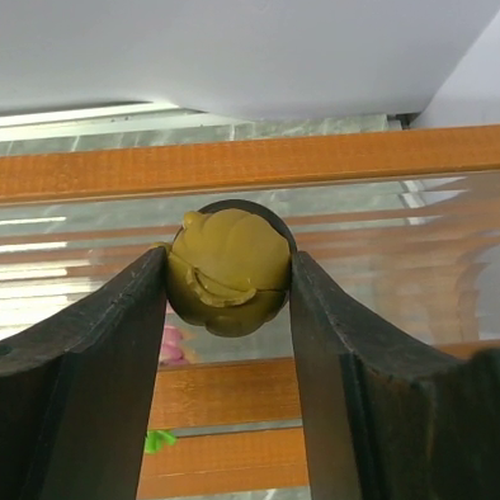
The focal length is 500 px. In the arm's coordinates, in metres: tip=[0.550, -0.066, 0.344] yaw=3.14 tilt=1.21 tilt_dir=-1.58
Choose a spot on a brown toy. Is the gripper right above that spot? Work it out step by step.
Brown toy: pixel (227, 259)
Where the gripper would land: (226, 261)
Error right in the picture ≈ 0.001 m
Error up in the picture ≈ -0.005 m
Picture right, in the arm's axes = (cos(yaw), sin(yaw)) = (cos(3.14), sin(3.14)) = (-1.000, 0.002)
Picture up, in the arm's axes = (-sin(yaw), cos(yaw)) = (-0.002, -1.000)
Move = error right × picture right + error up × picture up = 0.001 × (-1.000, 0.002) + (-0.005) × (-0.002, -1.000) = (-0.001, 0.005) m
New position = tip + move = (0.550, -0.066) + (-0.001, 0.005) = (0.549, -0.061) m
Distance to move = √((-0.001)² + 0.005²) = 0.005 m
Lined up (within 0.02 m)? 0.005 < 0.02, so yes
